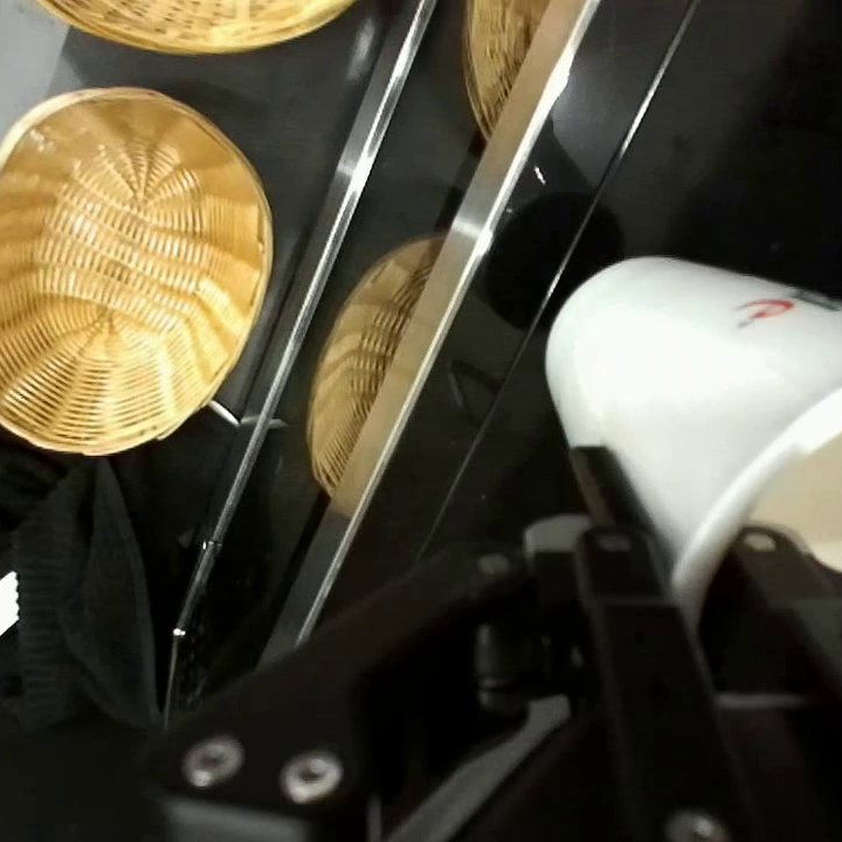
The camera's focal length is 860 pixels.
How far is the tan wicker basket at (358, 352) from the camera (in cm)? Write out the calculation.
Physical size ≈ 15.6 cm
Edges: (312, 465), (402, 246)
Size in pixels = √((402 - 312)² + (465 - 246)²) = 237 px
Distance = focal length · physical size / size in pixels = 860 · 15.6 / 237 = 56.6 cm
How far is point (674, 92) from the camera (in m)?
0.261
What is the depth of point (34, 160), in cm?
48.2
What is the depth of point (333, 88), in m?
0.520
